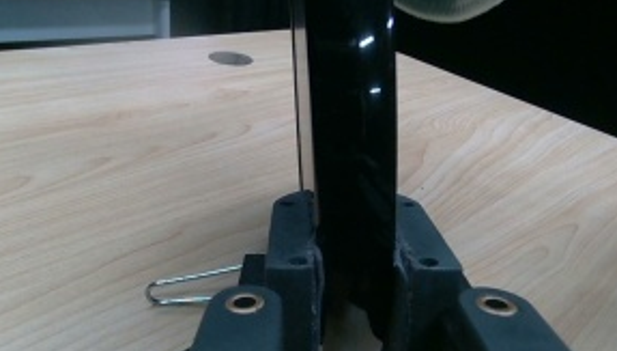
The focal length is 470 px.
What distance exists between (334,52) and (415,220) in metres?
0.039

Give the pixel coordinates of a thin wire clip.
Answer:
[185,289]

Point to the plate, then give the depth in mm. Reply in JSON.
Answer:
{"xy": [347, 108], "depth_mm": 77}

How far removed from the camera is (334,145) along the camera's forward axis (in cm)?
7.9

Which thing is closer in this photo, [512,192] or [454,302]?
[454,302]

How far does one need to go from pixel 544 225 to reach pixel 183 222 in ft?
0.792

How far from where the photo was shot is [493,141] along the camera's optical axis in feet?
1.444

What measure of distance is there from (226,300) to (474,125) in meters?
0.437

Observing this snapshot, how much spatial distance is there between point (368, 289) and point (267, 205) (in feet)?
0.679

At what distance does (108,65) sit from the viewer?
1.489ft

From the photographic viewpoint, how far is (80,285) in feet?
0.686

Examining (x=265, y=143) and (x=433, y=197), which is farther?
(x=265, y=143)

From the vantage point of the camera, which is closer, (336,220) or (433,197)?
(336,220)

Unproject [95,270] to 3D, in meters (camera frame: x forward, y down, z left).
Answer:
(0.219, 0.046, 0.102)

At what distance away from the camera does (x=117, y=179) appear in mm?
287

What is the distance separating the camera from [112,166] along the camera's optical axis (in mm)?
299

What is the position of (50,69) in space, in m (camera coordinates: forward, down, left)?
(0.424, -0.096, 0.235)

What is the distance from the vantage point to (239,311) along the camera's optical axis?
0.069 metres

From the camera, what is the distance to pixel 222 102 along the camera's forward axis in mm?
421
